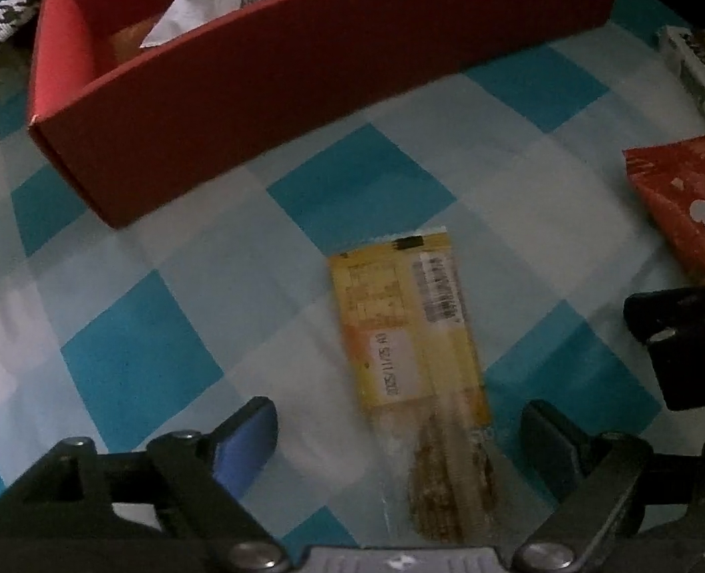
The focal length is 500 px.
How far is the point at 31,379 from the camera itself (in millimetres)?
176

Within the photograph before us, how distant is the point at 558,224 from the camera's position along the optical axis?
0.182 m

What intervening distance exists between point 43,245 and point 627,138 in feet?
0.908

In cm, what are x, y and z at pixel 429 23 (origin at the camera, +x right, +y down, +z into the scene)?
(3.0, -11.0, 18.8)

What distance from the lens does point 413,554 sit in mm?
61

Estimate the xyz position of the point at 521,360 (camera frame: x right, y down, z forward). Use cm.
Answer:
(5.7, 2.5, 16.2)

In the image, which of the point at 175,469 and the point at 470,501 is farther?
the point at 470,501

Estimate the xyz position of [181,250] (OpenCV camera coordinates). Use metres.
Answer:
(-0.069, -0.015, 0.194)

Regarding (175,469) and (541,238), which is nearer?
(175,469)

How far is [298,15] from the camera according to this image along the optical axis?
15.9 centimetres

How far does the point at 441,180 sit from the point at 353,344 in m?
0.078

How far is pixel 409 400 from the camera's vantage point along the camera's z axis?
0.153m

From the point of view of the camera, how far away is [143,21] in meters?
0.278

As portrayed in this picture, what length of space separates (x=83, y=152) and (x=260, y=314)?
3.57 inches

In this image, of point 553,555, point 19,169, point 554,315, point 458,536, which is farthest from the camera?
point 19,169

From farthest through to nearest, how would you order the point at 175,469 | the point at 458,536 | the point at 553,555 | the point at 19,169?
the point at 19,169
the point at 458,536
the point at 175,469
the point at 553,555

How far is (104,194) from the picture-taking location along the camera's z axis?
18.1cm

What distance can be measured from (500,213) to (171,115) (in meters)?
0.131

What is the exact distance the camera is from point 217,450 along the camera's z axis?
10.6cm

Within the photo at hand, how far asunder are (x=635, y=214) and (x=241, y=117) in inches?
6.50

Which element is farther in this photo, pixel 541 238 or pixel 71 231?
pixel 71 231

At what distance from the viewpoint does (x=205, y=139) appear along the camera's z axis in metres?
0.187

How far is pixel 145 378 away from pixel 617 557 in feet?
0.535
